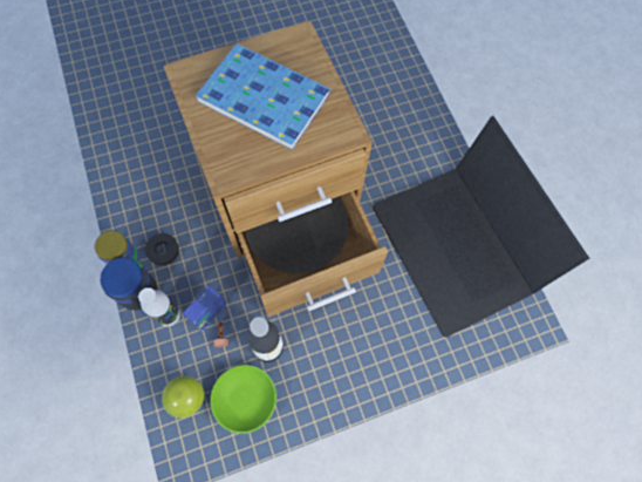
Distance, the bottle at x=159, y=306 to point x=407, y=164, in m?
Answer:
0.656 m
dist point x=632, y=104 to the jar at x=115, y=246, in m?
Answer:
2.219 m
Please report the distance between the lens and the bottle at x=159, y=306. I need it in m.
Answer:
1.030 m
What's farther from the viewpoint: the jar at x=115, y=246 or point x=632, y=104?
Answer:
point x=632, y=104
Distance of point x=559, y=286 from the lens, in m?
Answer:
1.993 m
